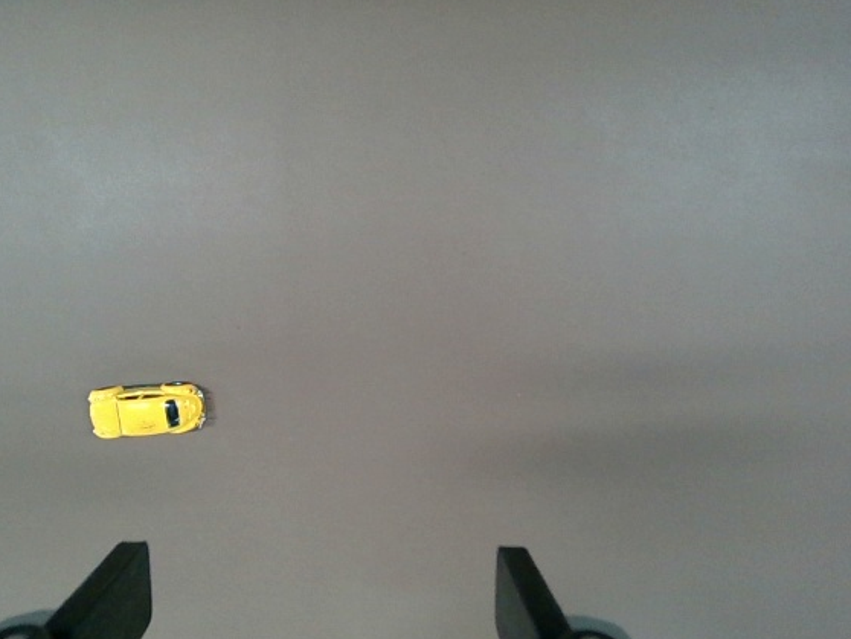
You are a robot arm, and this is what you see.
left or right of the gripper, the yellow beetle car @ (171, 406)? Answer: Should be left.
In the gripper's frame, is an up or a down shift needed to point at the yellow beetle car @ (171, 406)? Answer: Move the gripper down.
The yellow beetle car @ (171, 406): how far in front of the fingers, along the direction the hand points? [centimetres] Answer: Looks like 36.3 cm.
